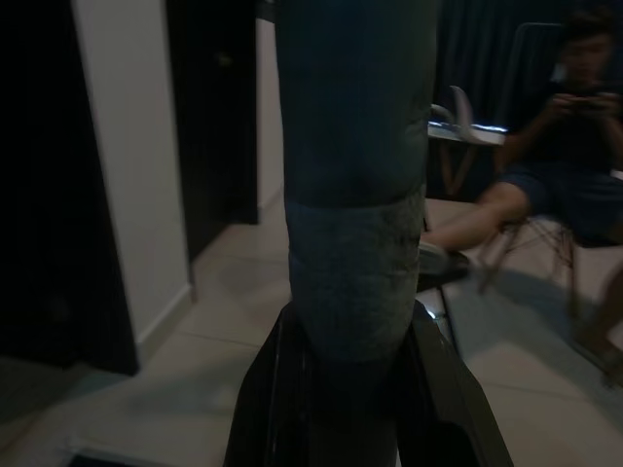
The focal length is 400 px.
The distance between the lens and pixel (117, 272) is 100 cm.
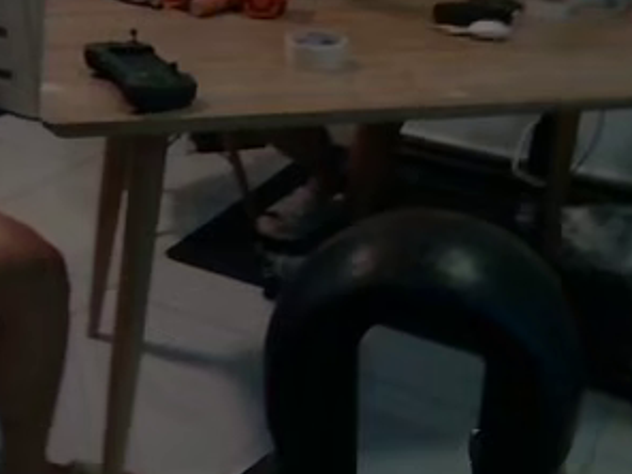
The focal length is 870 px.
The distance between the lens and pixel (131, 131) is 100 cm.
